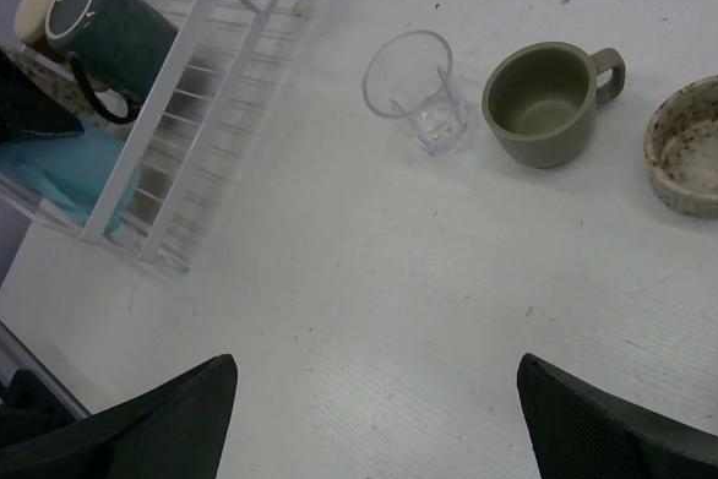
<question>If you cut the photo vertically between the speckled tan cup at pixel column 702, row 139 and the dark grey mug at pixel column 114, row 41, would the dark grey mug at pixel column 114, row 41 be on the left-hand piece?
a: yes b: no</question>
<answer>a</answer>
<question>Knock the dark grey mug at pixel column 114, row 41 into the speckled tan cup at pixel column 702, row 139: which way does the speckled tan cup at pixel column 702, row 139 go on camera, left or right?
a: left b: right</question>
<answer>b</answer>
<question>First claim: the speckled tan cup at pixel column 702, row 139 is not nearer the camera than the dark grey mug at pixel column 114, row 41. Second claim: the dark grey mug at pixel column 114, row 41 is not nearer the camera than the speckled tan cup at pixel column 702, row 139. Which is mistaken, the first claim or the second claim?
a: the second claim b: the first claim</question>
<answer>b</answer>
